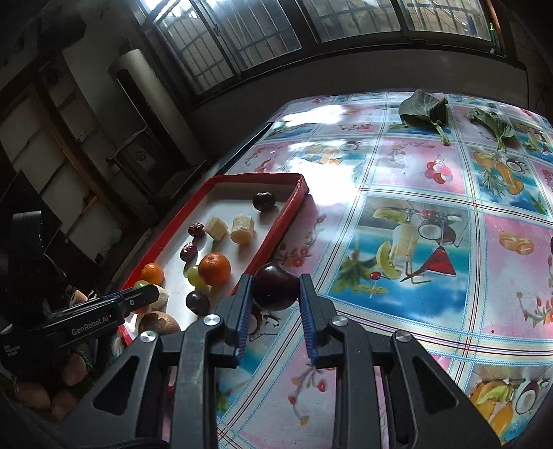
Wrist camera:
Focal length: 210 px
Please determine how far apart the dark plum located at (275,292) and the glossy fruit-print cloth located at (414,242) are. Approximately 14.4 cm
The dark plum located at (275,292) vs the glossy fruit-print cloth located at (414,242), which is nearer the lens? The dark plum
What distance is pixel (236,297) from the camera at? Approximately 9.7 cm
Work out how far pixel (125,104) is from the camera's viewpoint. Approximately 127.8 cm
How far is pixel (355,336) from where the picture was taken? Approximately 7.0 cm
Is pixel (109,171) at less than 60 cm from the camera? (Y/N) N
